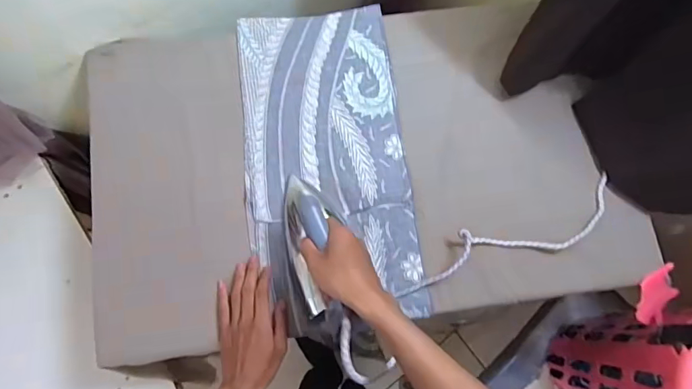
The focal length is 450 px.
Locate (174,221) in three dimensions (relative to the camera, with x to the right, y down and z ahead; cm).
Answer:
(-28.2, 4.5, 72.3)

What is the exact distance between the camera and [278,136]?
2.173 feet

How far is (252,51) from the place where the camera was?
2.263 ft

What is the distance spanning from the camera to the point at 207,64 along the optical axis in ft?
2.534

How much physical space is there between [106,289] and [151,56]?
367 millimetres

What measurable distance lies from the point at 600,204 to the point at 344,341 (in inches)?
17.20

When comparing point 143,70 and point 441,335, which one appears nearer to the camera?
point 143,70

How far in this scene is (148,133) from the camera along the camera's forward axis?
69.8 centimetres

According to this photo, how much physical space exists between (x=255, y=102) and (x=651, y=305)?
634mm

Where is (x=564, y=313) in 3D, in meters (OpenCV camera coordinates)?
(0.469, 0.256, 0.996)

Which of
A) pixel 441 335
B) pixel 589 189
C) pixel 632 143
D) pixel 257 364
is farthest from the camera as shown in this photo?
pixel 441 335

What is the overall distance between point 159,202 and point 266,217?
20.4 cm

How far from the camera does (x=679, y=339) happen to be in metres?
0.702

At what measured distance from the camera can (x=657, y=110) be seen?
0.587 metres

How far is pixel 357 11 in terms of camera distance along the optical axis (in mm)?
714

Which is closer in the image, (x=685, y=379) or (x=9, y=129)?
(x=685, y=379)

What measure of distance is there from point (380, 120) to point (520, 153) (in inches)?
9.85

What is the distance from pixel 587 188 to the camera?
693 millimetres

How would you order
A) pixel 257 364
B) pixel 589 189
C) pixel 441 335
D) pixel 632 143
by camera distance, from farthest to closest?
pixel 441 335 → pixel 589 189 → pixel 632 143 → pixel 257 364

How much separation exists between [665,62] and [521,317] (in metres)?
0.865

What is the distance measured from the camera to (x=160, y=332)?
0.663m

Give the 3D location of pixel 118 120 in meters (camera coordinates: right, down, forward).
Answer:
(-0.349, -0.114, 0.667)
